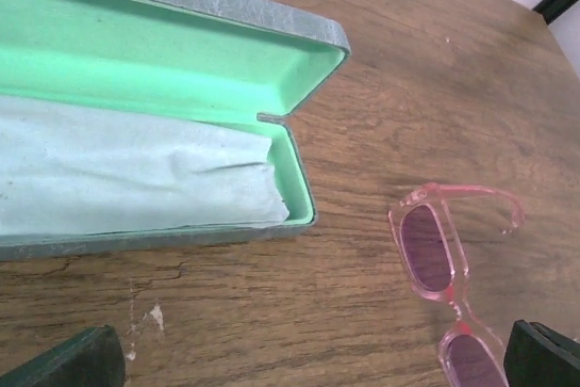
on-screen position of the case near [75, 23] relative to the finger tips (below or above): above
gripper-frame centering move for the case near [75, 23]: left by 0.087 metres; up by 0.066 metres
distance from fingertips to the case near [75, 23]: 0.143 metres
